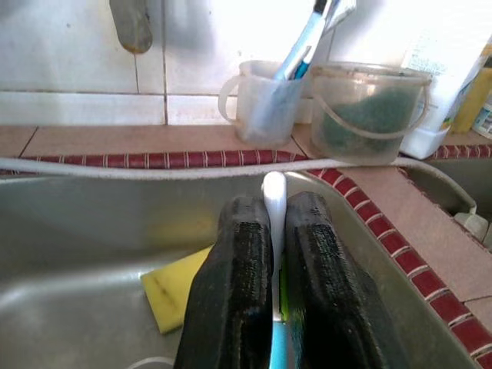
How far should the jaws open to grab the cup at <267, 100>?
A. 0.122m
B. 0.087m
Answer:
B.
